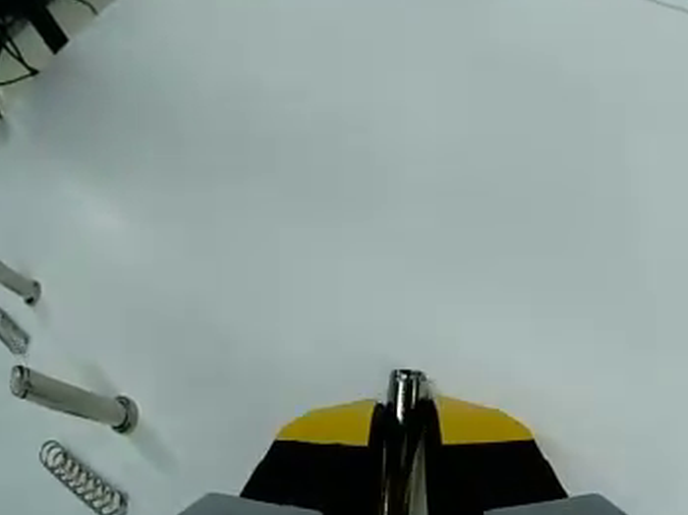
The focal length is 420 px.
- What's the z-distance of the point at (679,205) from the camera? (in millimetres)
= 129
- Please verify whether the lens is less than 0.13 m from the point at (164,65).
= Nope.
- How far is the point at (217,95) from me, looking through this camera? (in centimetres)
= 24.5
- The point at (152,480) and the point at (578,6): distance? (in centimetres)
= 34.7
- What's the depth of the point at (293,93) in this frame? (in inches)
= 8.8
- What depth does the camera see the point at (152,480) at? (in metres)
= 0.140
